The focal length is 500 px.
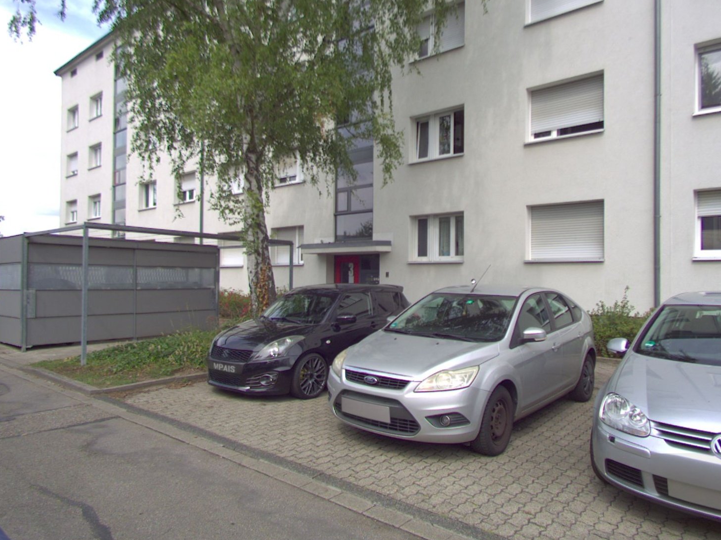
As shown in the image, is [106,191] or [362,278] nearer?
[362,278]

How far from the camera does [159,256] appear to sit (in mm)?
12052

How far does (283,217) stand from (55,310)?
829 centimetres

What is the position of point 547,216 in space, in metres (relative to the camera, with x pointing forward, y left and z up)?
(11.67, -4.42, 1.24)

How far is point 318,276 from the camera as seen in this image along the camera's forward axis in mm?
16233

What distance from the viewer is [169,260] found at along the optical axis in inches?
482

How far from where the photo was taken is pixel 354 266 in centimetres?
1573

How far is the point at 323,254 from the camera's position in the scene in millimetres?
15255

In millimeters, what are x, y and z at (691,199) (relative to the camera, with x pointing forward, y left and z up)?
(9583, -6441, 1329)

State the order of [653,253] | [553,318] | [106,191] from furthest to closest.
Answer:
[106,191] > [653,253] > [553,318]

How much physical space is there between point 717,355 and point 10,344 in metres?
11.9

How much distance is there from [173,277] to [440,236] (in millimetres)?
7111

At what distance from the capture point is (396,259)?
558 inches

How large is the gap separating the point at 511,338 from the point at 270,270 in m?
5.38

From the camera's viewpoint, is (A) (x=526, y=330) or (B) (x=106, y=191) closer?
(A) (x=526, y=330)

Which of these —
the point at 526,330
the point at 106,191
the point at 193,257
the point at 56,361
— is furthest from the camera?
the point at 106,191

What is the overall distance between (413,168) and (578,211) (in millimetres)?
4590

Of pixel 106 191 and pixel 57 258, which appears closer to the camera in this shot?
pixel 57 258

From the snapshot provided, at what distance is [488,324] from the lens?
543 cm

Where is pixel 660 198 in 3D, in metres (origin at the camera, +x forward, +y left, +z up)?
(9.88, -6.02, 1.40)

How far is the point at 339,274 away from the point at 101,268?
7167 mm

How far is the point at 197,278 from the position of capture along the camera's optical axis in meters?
12.8

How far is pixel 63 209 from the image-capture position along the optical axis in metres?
30.8
